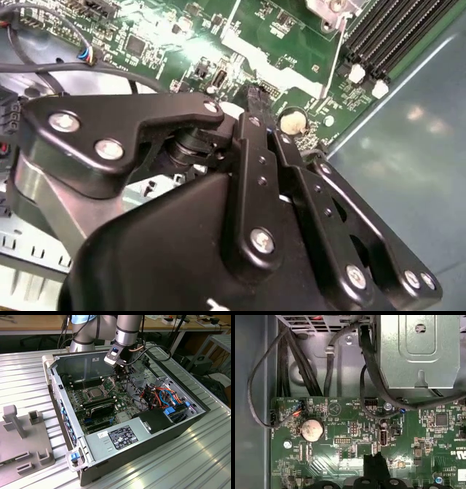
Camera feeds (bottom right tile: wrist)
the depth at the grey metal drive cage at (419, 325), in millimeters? 137 mm.
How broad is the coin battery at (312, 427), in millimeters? 20 mm.
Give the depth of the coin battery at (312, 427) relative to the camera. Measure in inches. 8.2 in.
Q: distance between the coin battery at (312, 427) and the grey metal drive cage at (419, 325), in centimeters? 13.0 cm.
